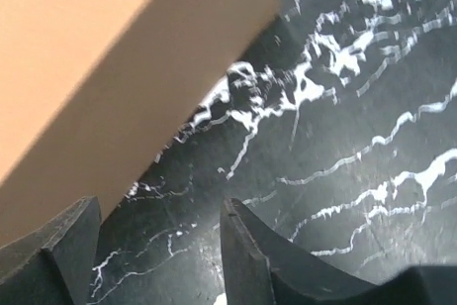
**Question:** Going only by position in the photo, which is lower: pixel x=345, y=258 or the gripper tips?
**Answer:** Pixel x=345, y=258

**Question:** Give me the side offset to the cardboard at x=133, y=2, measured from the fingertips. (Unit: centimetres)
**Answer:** Left by 0.9 centimeters

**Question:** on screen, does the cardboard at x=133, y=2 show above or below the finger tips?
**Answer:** Above

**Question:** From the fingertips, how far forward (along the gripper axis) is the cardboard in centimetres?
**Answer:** 7.0 centimeters

